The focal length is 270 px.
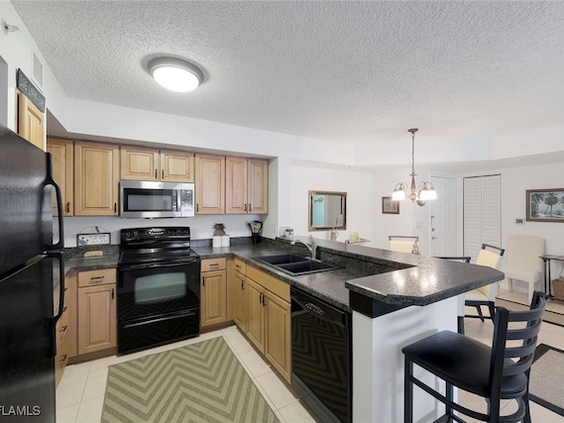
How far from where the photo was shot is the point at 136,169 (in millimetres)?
3019

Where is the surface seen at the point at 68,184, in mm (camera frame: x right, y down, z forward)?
(-2073, -261, 2705)

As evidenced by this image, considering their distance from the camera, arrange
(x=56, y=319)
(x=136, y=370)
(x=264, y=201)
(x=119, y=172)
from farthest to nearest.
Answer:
(x=264, y=201) → (x=119, y=172) → (x=136, y=370) → (x=56, y=319)

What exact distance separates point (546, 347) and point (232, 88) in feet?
12.9

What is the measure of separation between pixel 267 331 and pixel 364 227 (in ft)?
10.9

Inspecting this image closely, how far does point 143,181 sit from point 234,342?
6.49 feet

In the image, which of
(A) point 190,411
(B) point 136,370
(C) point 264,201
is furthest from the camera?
(C) point 264,201

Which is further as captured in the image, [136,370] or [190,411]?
[136,370]

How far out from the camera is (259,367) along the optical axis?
242 centimetres

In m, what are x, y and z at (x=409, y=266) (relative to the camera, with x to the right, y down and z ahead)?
(0.88, 0.38, 1.85)

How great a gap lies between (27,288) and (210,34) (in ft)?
5.16

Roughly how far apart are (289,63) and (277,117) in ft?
3.68

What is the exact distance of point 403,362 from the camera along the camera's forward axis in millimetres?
1462

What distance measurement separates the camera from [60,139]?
2.71 meters

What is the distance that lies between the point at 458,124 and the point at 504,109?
0.52 meters

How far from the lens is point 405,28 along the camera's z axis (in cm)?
153

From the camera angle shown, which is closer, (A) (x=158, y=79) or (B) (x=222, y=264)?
(A) (x=158, y=79)

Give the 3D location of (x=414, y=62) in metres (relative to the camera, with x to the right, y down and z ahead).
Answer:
(0.94, -1.06, 1.90)

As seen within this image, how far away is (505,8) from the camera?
136 cm

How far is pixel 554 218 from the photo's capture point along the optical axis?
404 cm

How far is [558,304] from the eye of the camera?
3764 millimetres

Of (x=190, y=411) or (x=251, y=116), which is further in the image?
(x=251, y=116)

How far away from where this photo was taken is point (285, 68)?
202 cm
